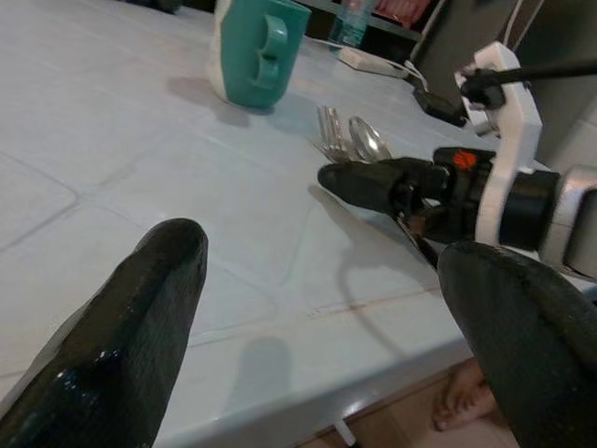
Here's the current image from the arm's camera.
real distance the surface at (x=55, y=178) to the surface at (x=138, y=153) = 0.055 meters.
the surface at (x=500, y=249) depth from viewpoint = 0.091 meters.
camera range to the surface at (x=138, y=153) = 0.241 meters.
